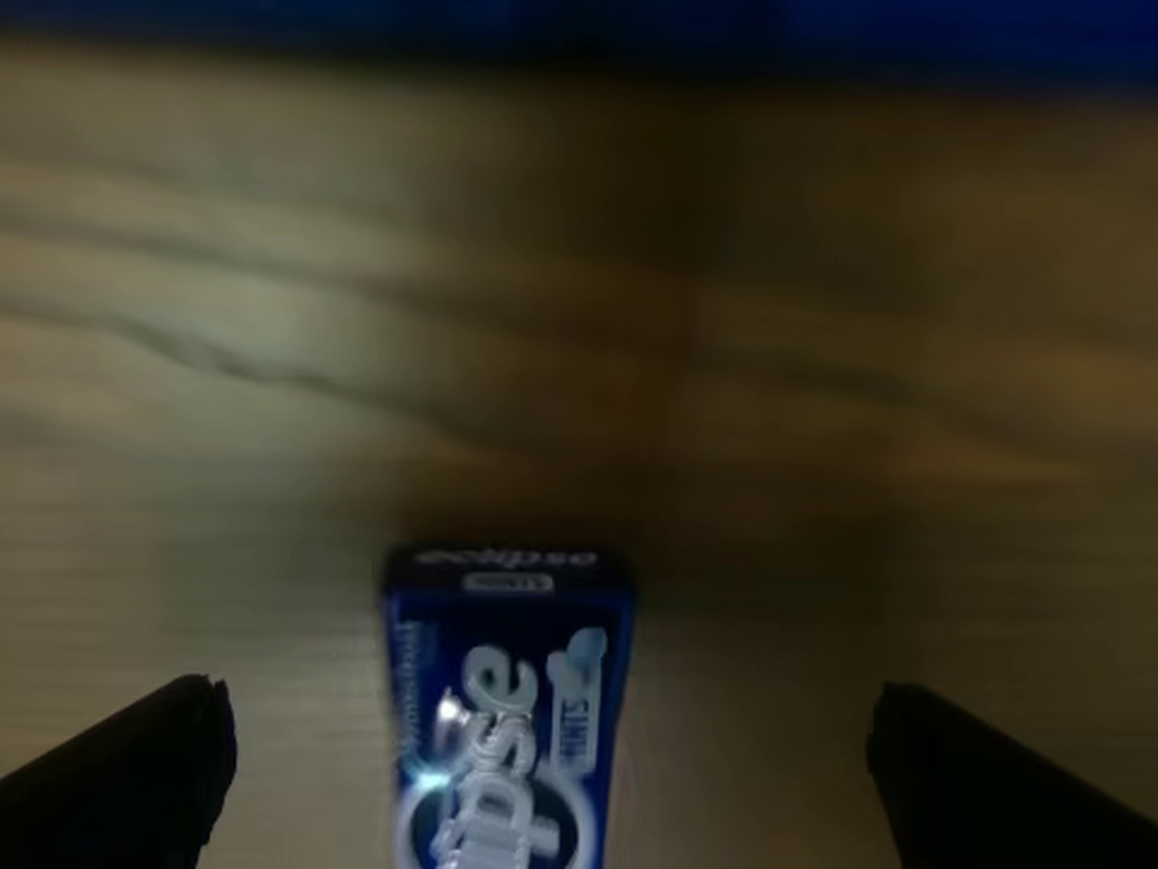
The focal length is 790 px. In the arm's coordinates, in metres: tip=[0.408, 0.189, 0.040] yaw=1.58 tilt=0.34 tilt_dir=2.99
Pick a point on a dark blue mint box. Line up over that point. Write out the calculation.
Dark blue mint box: at (507, 614)
Spot straight below the gripper: (554, 598)
Gap right in the picture ≈ -0.008 m
Gap up in the picture ≈ -0.003 m
Picture right, in the arm's axes = (cos(yaw), sin(yaw)) = (cos(1.58), sin(1.58)) = (-0.009, 1.000)
Picture up, in the arm's axes = (-sin(yaw), cos(yaw)) = (-1.000, -0.009)
Move = gap right × picture right + gap up × picture up = -0.008 × (-0.009, 1.000) + (-0.003) × (-1.000, -0.009) = (0.003, -0.008) m
Goal = tip + move = (0.408, 0.189) + (0.003, -0.008) = (0.411, 0.181) m
Distance to move = √(0.003² + (-0.008)²) = 0.009 m
Lined up already (within 0.02 m)? 0.009 < 0.02, so yes
